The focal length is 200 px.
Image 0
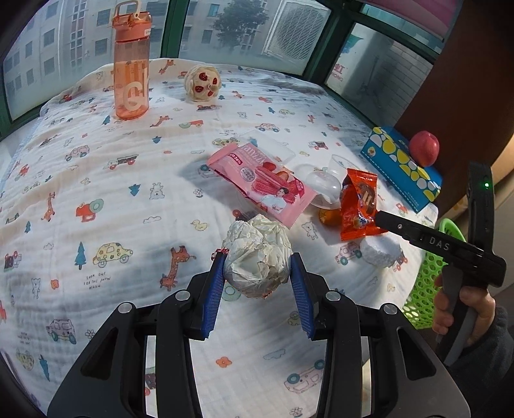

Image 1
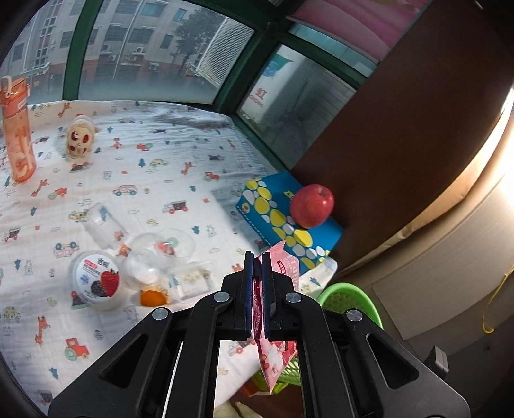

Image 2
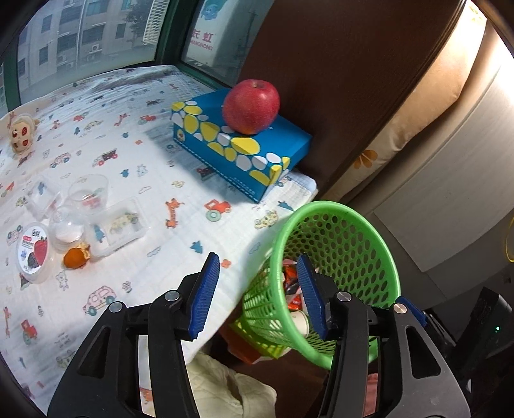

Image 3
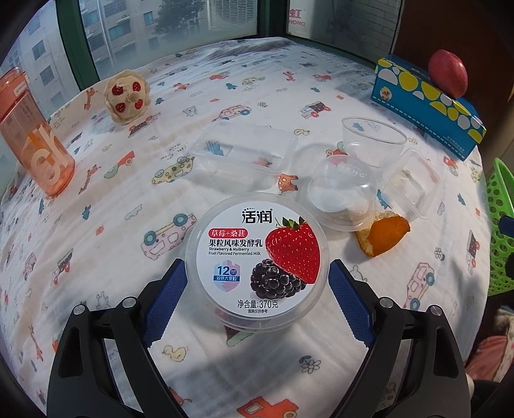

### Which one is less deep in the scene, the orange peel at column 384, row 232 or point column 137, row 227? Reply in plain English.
The closer one is the orange peel at column 384, row 232.

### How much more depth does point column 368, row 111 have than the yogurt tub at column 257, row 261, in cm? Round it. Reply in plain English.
Something like 14 centimetres.

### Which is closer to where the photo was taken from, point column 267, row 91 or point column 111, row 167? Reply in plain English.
That's point column 111, row 167.

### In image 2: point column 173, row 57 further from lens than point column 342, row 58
yes

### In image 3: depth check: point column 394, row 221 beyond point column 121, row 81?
no

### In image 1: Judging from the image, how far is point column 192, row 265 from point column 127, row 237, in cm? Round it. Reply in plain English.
About 12 centimetres, straight-line.

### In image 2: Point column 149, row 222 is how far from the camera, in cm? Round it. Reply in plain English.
About 25 centimetres.

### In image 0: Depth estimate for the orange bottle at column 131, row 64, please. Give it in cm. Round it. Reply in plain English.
That's 22 centimetres.

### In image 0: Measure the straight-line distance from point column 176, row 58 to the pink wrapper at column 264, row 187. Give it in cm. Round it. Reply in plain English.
My estimate is 53 centimetres.

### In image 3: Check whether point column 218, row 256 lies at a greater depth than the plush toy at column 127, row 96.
no

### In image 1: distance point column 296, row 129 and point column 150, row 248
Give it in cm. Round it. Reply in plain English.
Looks like 106 centimetres.

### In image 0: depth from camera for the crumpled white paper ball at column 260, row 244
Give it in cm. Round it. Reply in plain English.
Its depth is about 12 centimetres.

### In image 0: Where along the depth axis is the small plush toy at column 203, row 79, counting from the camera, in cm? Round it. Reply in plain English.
Around 34 centimetres.

